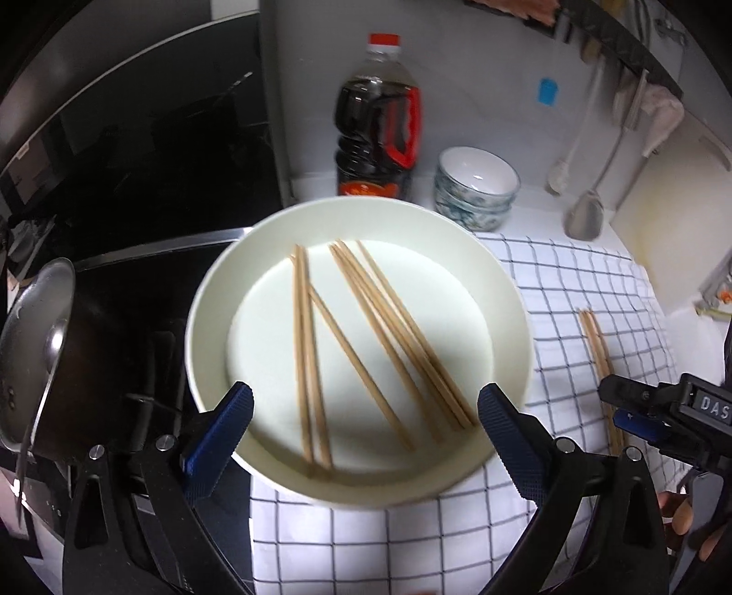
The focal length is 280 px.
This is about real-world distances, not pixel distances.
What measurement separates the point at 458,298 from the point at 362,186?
0.166m

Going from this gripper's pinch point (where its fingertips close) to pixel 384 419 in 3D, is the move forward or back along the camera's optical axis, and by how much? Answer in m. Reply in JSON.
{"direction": "forward", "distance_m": 0.090}

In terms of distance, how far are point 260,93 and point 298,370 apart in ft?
0.916

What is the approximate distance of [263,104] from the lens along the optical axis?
0.223 meters

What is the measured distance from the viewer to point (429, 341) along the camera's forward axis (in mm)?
263

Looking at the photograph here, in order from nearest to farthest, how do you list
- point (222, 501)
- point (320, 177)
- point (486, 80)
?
point (222, 501)
point (486, 80)
point (320, 177)

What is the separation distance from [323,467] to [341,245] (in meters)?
0.232

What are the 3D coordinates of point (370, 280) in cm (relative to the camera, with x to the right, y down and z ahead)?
(0.5, -2.7, 29.3)

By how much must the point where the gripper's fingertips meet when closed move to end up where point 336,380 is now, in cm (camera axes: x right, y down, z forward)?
(-2.5, 3.0, 10.7)

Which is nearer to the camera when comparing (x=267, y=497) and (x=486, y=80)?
(x=267, y=497)

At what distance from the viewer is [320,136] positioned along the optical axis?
34.3 centimetres

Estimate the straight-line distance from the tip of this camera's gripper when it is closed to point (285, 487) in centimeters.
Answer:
9.0

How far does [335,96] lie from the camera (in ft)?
0.960

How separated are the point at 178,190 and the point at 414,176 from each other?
34.7cm

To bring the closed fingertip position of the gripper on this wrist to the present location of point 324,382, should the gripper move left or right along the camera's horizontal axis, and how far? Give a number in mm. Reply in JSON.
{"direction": "left", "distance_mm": 36}

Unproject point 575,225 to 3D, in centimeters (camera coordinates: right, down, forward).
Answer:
(37.2, -14.4, 38.3)

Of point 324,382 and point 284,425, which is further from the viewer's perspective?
point 324,382

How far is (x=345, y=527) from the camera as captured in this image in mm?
182

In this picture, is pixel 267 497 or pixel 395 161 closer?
pixel 267 497

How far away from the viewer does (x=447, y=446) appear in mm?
208

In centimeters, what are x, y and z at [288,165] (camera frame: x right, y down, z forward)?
(-11.5, -20.7, 36.7)

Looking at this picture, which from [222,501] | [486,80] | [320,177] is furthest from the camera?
[320,177]

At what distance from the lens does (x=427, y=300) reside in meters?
0.289

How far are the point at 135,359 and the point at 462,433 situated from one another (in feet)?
1.040

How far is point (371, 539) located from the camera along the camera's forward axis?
0.580ft

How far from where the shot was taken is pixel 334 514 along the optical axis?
187mm

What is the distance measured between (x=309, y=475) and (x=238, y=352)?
5.12 inches
